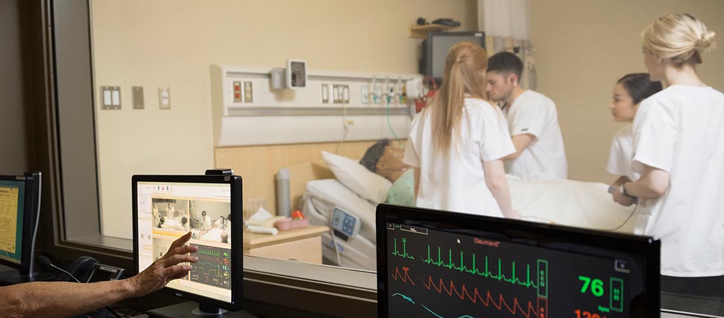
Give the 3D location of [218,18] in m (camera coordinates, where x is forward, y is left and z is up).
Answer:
(3.09, 0.73, 0.71)

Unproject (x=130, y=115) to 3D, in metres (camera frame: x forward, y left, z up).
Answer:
(2.62, 0.99, 0.19)

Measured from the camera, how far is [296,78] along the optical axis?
3.27m

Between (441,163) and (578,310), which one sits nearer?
(578,310)

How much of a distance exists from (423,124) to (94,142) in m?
1.25

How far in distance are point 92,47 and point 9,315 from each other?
56.5 inches

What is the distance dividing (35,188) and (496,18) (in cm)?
154

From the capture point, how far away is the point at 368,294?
1246 mm

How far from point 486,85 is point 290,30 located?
5.30ft

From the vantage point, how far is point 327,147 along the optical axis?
3508mm

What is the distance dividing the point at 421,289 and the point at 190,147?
2.32 m

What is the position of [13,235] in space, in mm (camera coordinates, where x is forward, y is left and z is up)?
(1829, 1042, -227)

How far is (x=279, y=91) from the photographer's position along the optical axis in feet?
10.9

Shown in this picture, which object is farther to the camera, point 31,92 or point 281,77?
point 281,77

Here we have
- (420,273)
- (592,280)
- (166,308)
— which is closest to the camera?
(592,280)

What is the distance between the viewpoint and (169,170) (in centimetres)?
287

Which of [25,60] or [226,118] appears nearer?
[25,60]

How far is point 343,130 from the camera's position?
3.47m

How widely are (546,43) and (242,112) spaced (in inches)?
69.7

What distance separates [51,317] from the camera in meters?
1.13

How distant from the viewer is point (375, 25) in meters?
3.16

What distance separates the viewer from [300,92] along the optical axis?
3375 mm

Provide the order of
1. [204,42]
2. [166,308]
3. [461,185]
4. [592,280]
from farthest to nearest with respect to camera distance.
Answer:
1. [204,42]
2. [461,185]
3. [166,308]
4. [592,280]
